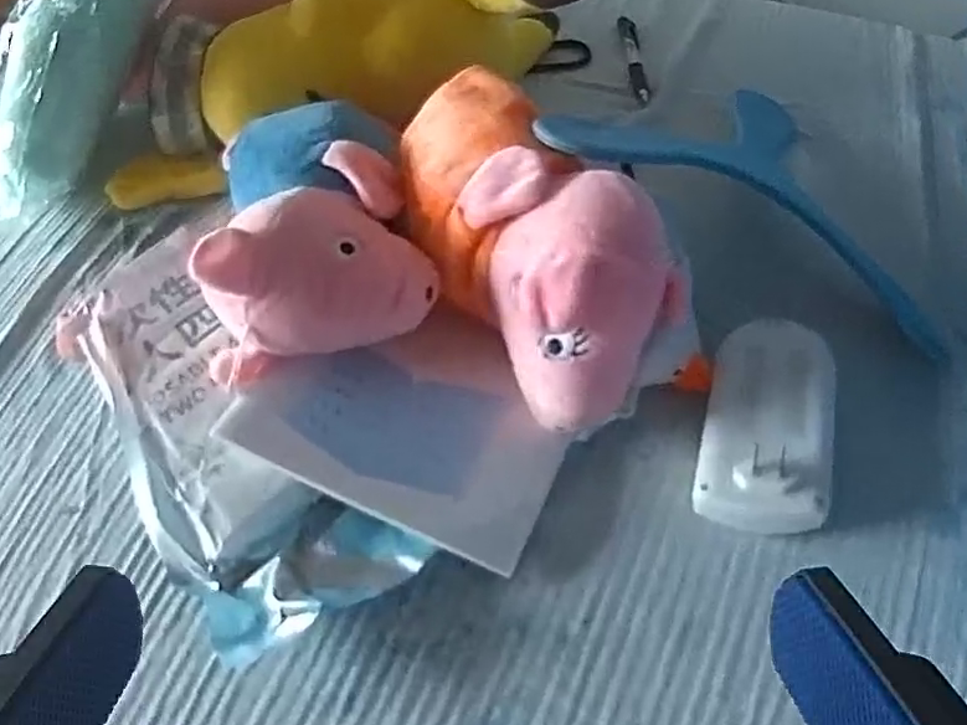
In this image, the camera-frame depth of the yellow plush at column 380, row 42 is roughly 46.4 cm.
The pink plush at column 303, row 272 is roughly 10.5 cm across.
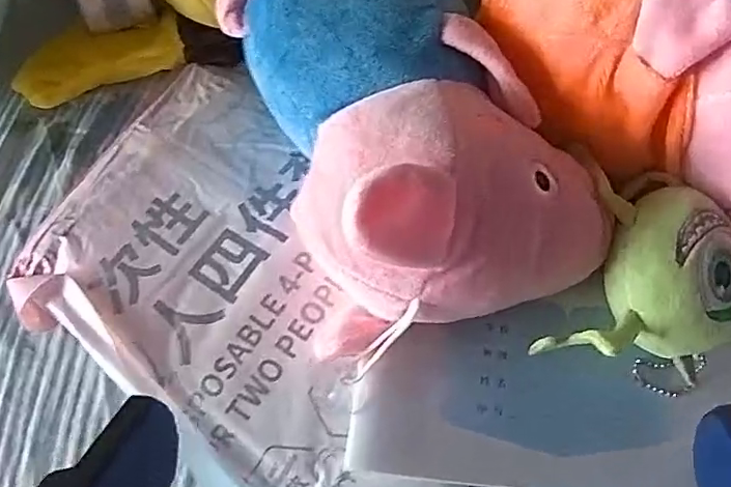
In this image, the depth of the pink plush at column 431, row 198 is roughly 19.8 cm.
